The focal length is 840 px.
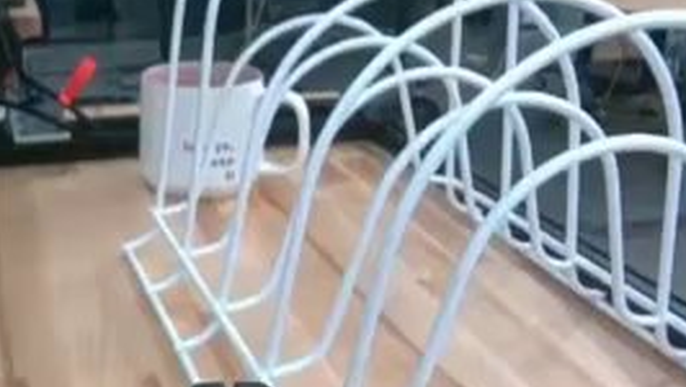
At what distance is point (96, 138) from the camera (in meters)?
0.730

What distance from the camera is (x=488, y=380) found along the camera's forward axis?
0.434 metres

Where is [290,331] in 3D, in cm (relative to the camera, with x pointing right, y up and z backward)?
(-3.0, -7.7, -46.7)

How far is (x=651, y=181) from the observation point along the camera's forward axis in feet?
10.924

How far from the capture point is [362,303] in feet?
1.650

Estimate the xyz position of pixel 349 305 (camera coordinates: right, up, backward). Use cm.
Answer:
(0.2, -6.6, -49.8)

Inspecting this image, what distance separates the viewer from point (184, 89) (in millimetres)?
617

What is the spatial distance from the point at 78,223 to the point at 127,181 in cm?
9.2

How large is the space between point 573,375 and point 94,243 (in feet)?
1.023

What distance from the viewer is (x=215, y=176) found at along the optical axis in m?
0.644

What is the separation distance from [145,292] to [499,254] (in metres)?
0.237

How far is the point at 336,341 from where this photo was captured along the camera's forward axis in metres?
0.457

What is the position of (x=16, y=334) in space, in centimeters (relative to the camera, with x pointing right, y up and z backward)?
(-17.9, -7.7, -43.7)

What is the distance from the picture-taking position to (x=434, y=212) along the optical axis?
65.3cm

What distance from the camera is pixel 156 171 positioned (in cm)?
65.2
